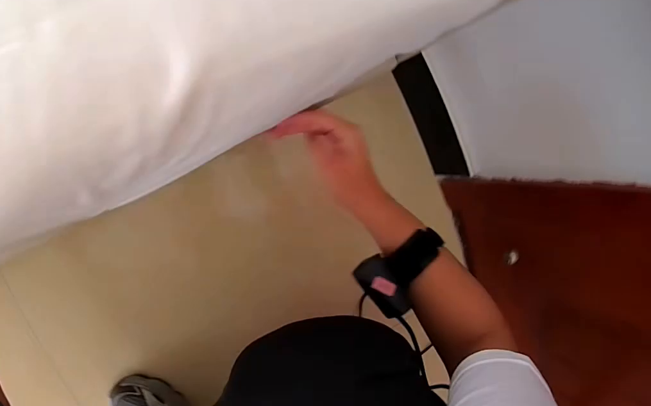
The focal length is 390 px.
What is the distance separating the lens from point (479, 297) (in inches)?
14.94

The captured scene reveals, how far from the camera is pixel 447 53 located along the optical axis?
58.4 centimetres

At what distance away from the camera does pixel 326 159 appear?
40.6cm

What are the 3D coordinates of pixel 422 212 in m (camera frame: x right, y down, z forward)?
(0.190, 0.019, 0.745)

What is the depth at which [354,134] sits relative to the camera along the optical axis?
0.405 metres

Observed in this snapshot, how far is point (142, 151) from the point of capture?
0.464 feet

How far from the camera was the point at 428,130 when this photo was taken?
70.3cm

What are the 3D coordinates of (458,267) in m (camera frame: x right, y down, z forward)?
(0.144, 0.065, 0.393)

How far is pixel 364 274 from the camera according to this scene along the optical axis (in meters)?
0.406

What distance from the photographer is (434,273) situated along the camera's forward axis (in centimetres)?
39.1

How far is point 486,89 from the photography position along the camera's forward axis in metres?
0.589
